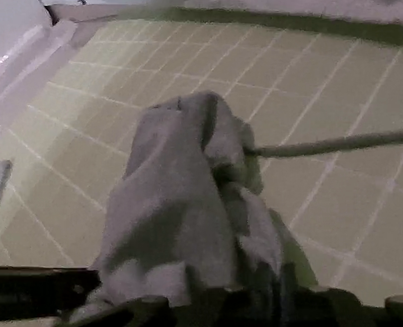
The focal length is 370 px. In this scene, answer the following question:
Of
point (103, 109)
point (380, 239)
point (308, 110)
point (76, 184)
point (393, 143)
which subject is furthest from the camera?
point (103, 109)

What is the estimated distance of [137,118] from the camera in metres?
0.290

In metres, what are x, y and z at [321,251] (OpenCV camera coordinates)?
(0.053, 0.040, 0.157)

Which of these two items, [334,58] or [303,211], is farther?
[334,58]

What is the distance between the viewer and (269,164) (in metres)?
0.202

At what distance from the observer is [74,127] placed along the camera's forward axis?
334 mm

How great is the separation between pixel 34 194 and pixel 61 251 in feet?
0.276

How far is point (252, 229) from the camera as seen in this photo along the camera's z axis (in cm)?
16.3

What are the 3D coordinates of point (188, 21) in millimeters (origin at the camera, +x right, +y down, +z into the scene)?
(-18, -145, 366)

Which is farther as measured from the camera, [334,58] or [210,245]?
[334,58]

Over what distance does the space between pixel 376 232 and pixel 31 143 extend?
33.7 centimetres

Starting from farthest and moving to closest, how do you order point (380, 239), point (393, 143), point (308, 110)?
point (308, 110) > point (393, 143) > point (380, 239)

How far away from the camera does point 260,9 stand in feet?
1.034

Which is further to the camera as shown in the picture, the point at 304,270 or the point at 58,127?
the point at 58,127

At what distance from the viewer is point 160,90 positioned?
0.990 ft

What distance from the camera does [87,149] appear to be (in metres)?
0.299

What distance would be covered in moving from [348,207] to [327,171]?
0.024m

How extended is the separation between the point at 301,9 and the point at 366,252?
21.9 cm

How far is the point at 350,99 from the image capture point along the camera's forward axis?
20.4cm

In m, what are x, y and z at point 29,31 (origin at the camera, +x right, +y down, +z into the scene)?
(-0.349, -0.256, 0.651)

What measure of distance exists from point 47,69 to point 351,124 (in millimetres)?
450

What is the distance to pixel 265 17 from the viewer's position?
30.5cm

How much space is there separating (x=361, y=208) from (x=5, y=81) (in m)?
0.640
